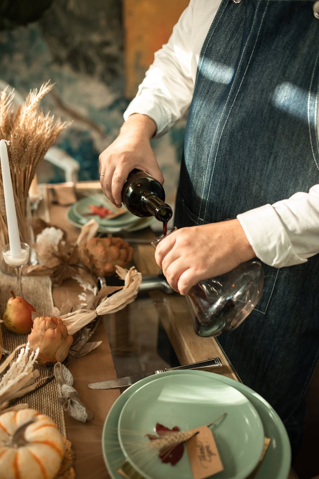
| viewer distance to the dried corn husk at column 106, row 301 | 4 feet |
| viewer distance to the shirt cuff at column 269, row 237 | 3 feet |
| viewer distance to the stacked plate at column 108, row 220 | 5 feet |
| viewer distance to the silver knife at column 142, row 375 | 4 feet |
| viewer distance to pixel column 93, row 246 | 5 feet |
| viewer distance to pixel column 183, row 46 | 5 feet |
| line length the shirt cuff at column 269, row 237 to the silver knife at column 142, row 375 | 1 foot |
